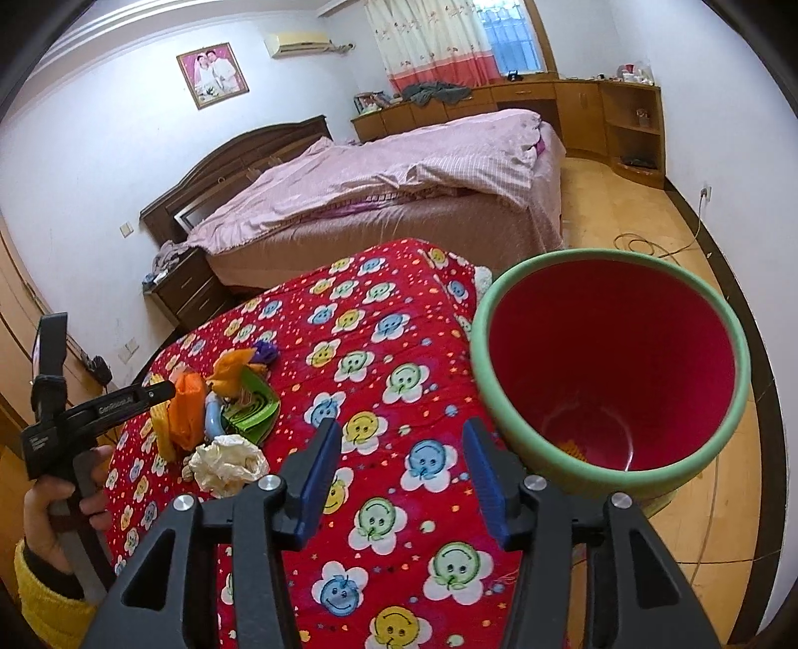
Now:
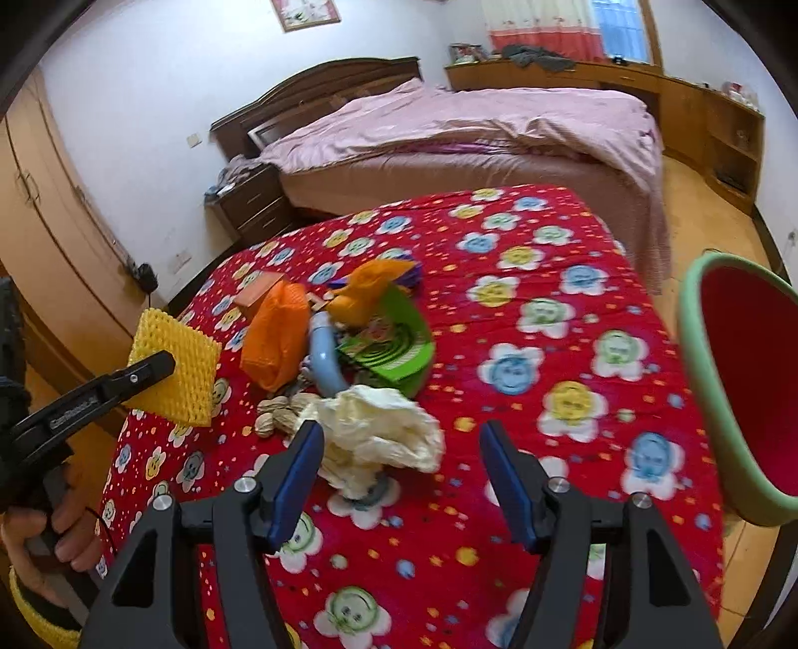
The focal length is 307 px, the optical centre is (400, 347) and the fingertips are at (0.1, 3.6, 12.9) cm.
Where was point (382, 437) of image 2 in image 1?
[230, 463]
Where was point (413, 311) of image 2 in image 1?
[260, 382]
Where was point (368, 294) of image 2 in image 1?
[230, 375]
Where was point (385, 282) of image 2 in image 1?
[239, 365]
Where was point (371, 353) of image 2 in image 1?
[239, 415]
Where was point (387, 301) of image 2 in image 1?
[245, 377]
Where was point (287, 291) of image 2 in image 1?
[187, 381]
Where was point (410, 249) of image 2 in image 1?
[277, 330]
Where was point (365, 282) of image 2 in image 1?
[224, 368]
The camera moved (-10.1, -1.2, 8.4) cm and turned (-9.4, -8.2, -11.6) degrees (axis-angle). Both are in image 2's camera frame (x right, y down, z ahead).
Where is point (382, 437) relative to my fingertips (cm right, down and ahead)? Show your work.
Match in image 1: (230, 463)
Lens distortion: too large to triangulate
Depth by eye ≈ 13.8 cm
Right of the camera ≈ -0.8 cm
Down from the camera ≈ 4.2 cm
Offset = (right, down, depth) − fingertips = (-0.8, 4.2, 13.8) − (0.1, 3.6, 12.9) = (-0.9, 0.6, 0.9) cm
Between the fingers? maybe
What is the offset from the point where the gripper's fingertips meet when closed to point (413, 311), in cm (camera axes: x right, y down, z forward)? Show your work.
Match in image 1: (260, 382)
Lens distortion: too large to triangulate
Depth by eye ≈ 20.1 cm
Right of the camera = (x − centre x) × depth / focal length = (413 − 400) × 20.1 / 307 = 0.9 cm
Down from the camera = (y − centre y) × depth / focal length = (311 − 347) × 20.1 / 307 = -2.4 cm
Offset = (right, down, depth) − fingertips = (0.9, -2.4, 20.1) − (0.1, 3.6, 12.9) = (0.8, -6.0, 7.2) cm
Between the fingers? no
